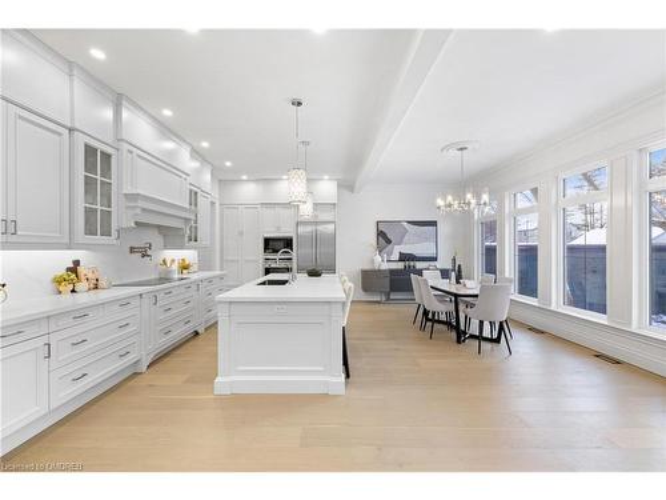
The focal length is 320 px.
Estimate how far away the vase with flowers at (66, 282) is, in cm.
291.3
